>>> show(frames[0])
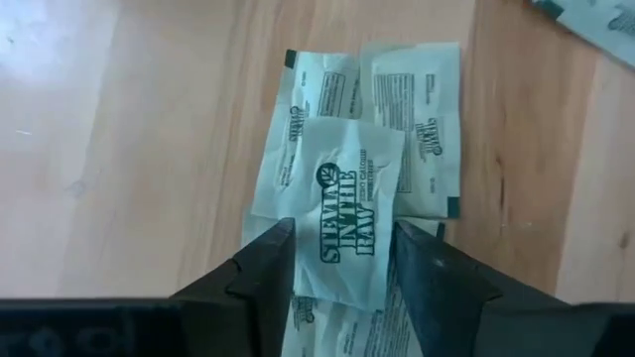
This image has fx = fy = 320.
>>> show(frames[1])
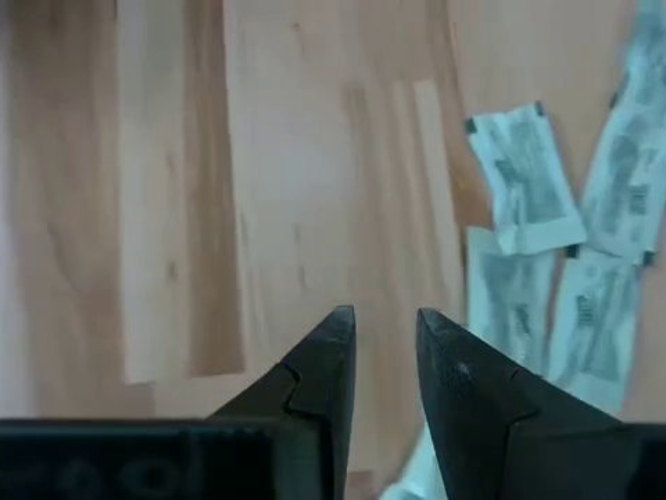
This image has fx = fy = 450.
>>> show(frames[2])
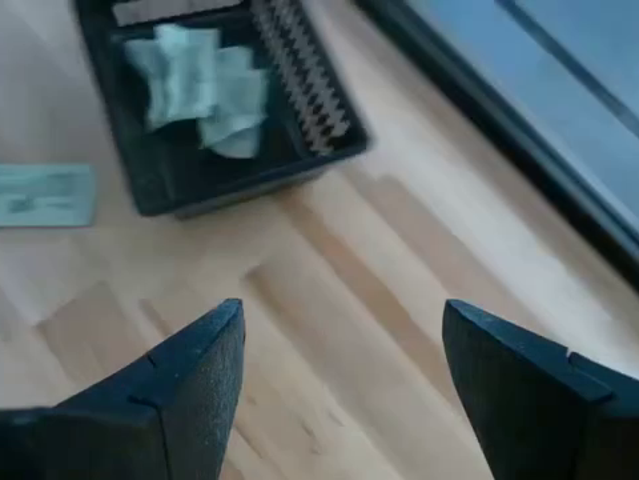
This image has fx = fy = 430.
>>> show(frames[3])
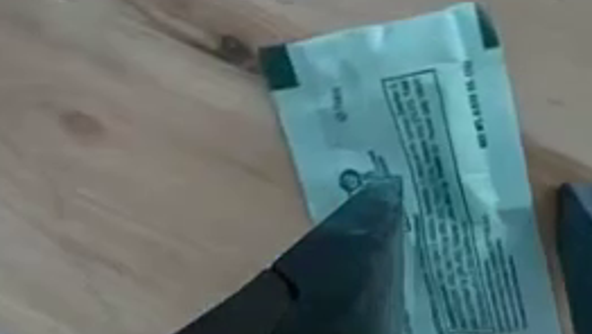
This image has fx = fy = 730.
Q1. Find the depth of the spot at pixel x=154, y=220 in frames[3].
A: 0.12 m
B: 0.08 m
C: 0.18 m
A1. A

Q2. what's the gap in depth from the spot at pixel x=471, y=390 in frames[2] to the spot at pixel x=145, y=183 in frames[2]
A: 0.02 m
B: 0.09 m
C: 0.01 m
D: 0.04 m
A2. B

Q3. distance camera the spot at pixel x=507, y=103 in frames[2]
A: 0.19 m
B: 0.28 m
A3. B

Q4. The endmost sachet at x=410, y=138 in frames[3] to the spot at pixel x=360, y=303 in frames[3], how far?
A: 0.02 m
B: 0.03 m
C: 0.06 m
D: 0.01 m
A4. B

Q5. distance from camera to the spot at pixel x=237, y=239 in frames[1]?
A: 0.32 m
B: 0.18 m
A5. B

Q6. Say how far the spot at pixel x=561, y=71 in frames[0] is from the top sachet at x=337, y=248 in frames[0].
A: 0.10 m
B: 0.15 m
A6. A

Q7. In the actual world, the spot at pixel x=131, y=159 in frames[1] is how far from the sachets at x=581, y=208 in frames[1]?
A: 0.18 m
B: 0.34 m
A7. A

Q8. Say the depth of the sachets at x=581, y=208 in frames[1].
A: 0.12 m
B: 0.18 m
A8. B

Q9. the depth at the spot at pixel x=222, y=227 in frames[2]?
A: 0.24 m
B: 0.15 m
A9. A

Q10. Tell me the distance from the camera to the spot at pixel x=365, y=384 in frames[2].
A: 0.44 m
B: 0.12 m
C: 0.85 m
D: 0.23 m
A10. D

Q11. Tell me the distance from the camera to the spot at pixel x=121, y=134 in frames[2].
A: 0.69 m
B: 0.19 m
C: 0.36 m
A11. B

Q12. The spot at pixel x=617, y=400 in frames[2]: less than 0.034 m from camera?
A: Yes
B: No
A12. B

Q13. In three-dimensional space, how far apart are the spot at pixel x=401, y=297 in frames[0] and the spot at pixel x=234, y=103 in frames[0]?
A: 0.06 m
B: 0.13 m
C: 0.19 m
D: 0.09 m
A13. D

